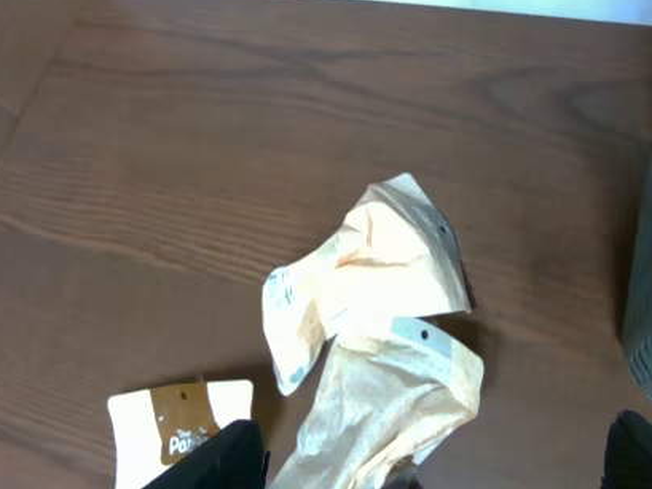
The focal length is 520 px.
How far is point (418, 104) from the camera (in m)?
0.529
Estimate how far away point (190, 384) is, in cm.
43.1
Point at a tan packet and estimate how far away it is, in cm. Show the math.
Location: (383, 274)
Edge pixels: (263, 320), (451, 233)
Size in pixels = √((451 − 263)² + (320 − 233)²) = 207 px
True size ≈ 17.7 cm
Depth = focal length × true size / size in pixels = 520 × 17.7 / 207 = 44.5 cm
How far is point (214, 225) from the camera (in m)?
0.514
